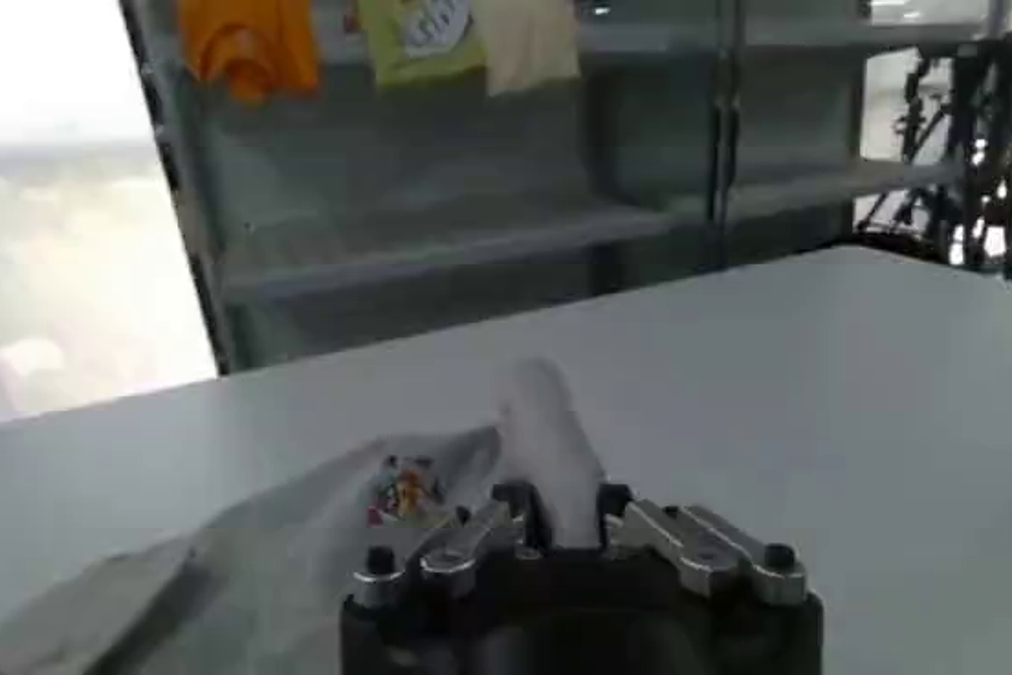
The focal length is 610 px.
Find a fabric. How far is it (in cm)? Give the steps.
Pixel: (252, 48)
Endpoints: (184, 52), (318, 52)
Span in pixels = 318 - 184 = 134 px
Physical span: about 18.7 cm
Distance from the camera = focal length * physical span / span in pixels = 610 * 18.7 / 134 = 85.1 cm
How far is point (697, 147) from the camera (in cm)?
142.8
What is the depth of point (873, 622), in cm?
26.0
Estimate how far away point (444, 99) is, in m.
1.396
